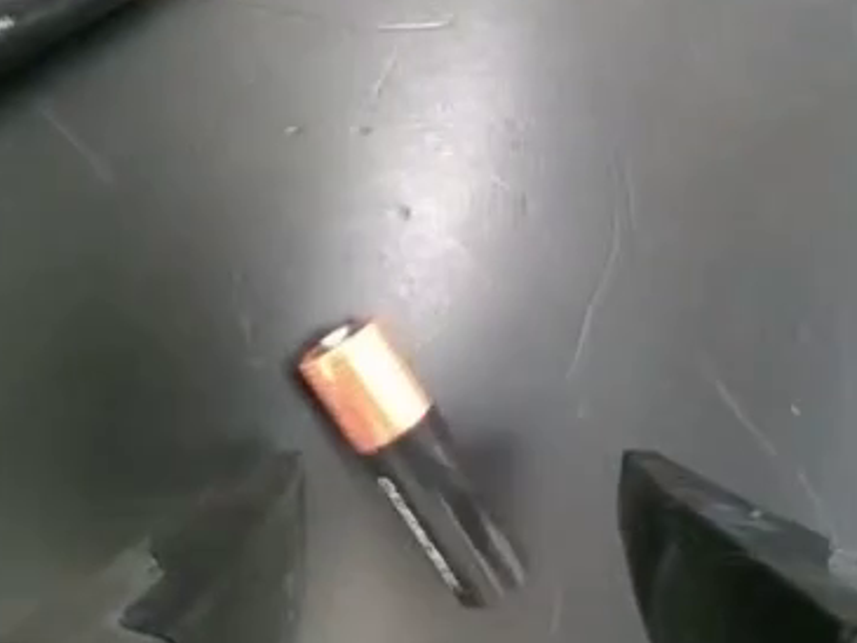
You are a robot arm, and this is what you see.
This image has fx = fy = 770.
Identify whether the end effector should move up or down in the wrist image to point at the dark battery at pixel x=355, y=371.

up

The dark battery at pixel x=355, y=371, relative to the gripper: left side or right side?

left

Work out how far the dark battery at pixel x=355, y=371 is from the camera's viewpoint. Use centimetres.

12

